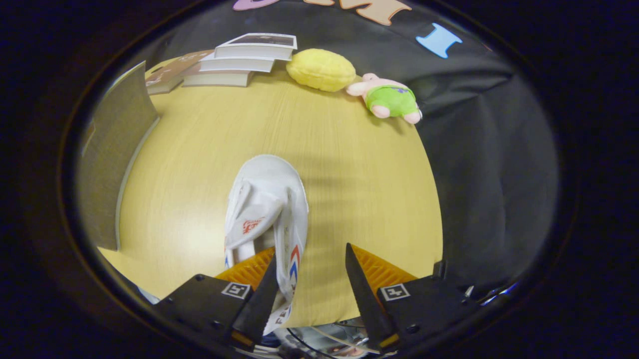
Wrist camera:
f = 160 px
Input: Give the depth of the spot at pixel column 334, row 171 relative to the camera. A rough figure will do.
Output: Looks like 0.26 metres.
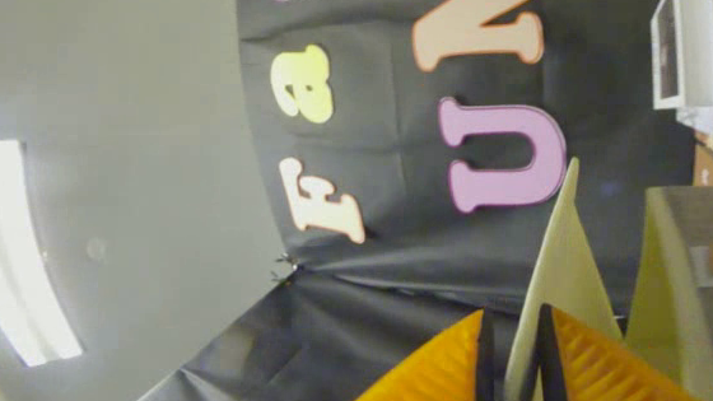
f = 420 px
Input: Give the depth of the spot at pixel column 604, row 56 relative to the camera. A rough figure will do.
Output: Looks like 0.69 metres.
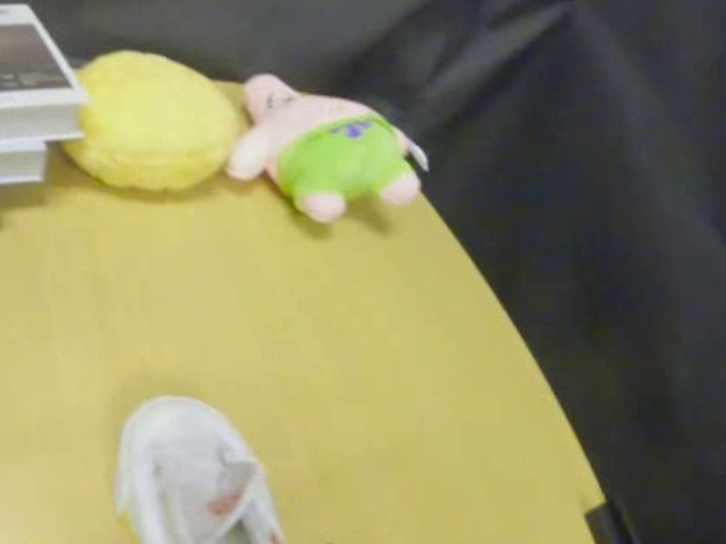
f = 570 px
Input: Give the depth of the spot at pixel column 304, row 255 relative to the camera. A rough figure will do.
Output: Looks like 0.54 metres.
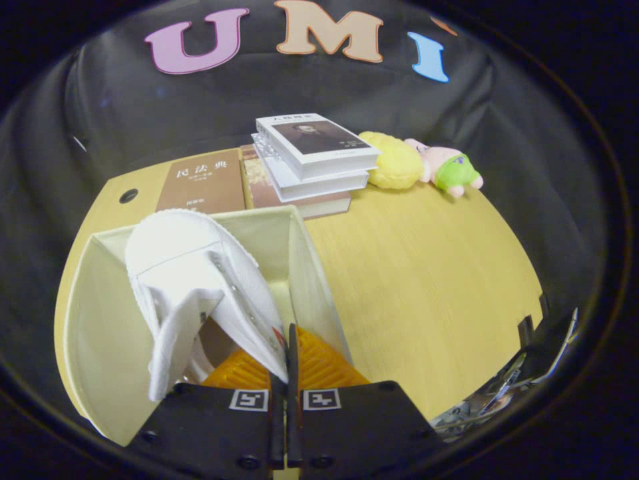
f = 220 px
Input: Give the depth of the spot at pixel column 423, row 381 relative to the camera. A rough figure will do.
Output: Looks like 0.23 metres.
